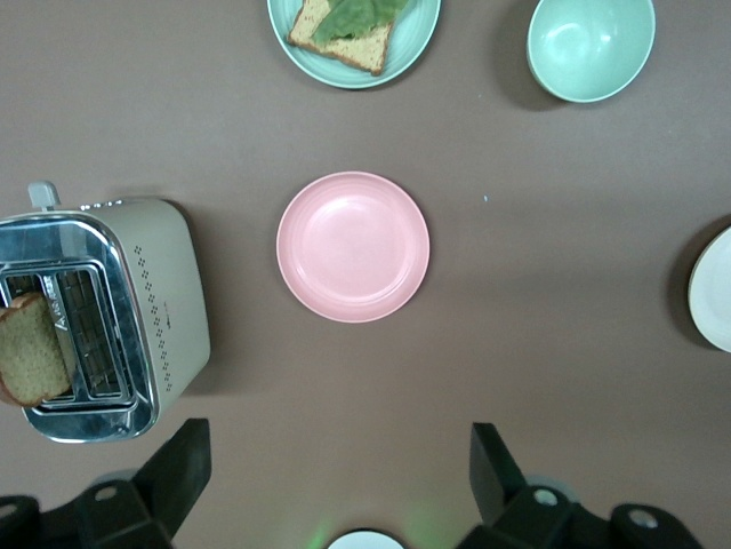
Q1. Measure the width of the pink plate at 354,235 from the image.
A1. About 0.199 metres across.

Q2. Measure the straight-line distance from the light blue plate at 415,28 to the toaster at 112,265.
A2. Roughly 0.427 metres.

Q3. The toaster at 112,265 vs the light blue plate at 415,28, which is nearer the lens?
A3. Pretty sure it's the toaster.

Q4. How far away from the viewer does the green bowl at 589,46 sit?
A4. 0.519 metres or so.

